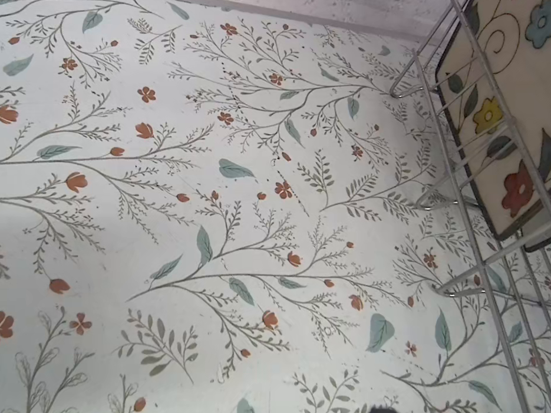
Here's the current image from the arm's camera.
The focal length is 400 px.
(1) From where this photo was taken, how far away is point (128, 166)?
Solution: 288 mm
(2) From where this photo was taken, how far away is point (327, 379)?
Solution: 283 mm
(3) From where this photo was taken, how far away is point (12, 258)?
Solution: 216 mm
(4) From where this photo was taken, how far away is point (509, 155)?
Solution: 380 mm
